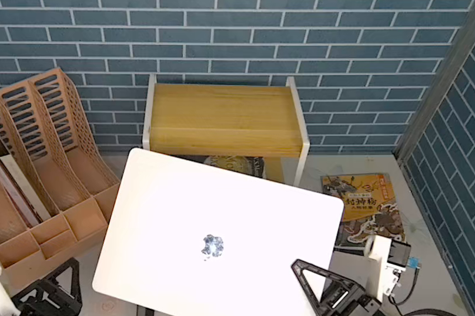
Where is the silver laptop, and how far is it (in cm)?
(215, 248), 58.9 cm
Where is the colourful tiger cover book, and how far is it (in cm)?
(370, 209), 108.3 cm
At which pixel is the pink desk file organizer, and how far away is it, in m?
(35, 175), 1.023 m
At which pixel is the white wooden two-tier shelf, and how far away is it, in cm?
(261, 128), 82.4 cm
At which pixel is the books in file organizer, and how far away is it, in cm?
(31, 212), 93.8 cm
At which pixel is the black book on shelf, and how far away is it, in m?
(243, 163), 0.971 m
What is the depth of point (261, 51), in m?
1.02
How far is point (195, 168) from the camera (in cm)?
61.1
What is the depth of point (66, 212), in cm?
98.3
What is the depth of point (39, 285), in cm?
56.7
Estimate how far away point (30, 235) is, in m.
0.94
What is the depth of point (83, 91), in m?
1.10
